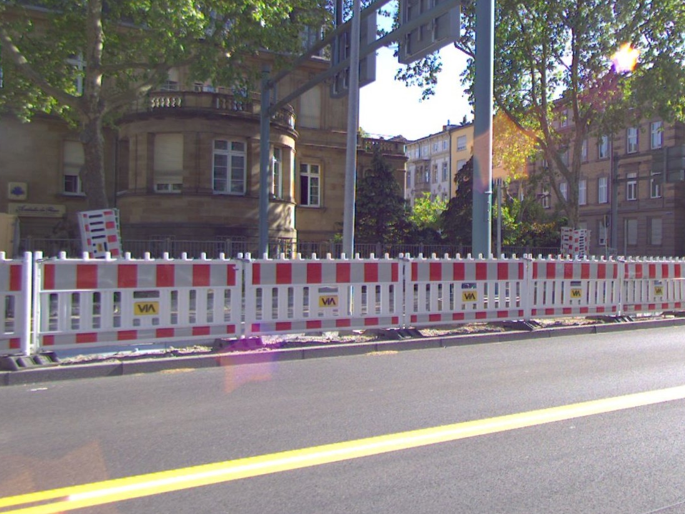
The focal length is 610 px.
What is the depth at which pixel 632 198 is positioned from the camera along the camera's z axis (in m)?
47.2

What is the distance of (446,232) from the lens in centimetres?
3062

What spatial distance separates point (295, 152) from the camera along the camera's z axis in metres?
32.3

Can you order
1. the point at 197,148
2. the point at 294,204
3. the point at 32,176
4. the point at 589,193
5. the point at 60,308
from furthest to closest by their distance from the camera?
1. the point at 589,193
2. the point at 294,204
3. the point at 32,176
4. the point at 197,148
5. the point at 60,308

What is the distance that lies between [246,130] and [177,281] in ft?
65.8

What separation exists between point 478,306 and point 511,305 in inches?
24.0

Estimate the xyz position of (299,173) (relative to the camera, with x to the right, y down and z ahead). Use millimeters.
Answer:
(-2576, -4940, 38165)

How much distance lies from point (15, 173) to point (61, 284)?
2330 cm

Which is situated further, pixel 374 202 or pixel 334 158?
pixel 334 158

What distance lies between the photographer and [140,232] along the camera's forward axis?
26.1 m

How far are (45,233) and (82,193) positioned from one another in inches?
123

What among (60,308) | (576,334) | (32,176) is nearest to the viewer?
(576,334)

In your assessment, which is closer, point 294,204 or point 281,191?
point 281,191

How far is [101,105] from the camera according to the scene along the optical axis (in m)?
19.3

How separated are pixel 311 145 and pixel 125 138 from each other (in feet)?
31.3

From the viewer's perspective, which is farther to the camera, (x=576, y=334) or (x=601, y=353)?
(x=576, y=334)

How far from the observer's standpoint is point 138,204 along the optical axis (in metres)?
26.3

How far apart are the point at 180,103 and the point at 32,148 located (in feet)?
22.7

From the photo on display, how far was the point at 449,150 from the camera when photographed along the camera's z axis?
73.9 metres

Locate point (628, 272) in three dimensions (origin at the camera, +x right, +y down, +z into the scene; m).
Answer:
(5.08, 0.27, 10.48)

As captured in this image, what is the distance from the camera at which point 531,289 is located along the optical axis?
2431cm

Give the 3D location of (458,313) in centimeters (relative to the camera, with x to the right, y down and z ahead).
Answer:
(170, 79, 887)

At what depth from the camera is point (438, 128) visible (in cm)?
7542
